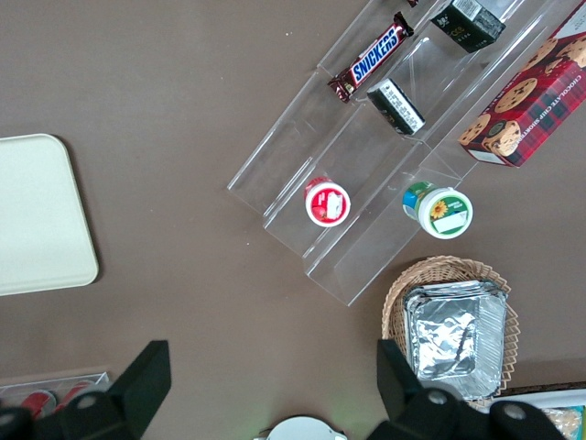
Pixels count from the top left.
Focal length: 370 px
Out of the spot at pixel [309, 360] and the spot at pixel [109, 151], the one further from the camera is the spot at pixel [309, 360].
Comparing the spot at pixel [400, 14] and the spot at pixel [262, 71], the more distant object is the spot at pixel [262, 71].
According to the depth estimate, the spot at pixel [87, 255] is 0.597 m from the camera.
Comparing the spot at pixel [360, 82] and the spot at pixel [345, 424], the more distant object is the spot at pixel [345, 424].
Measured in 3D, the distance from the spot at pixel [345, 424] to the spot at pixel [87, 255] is 0.567 m.
